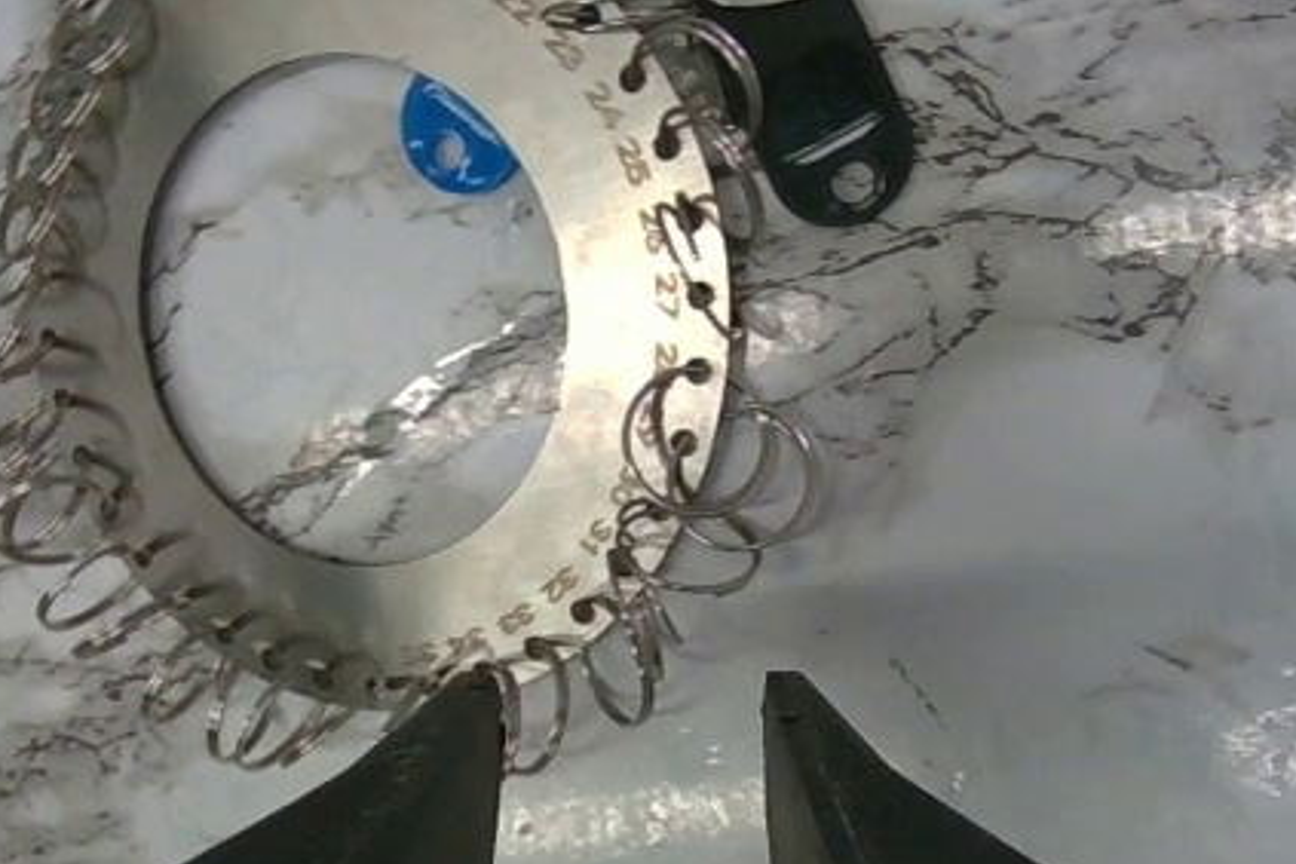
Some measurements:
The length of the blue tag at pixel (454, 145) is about 2.1 centimeters.
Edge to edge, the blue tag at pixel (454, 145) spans 1.3 centimeters.
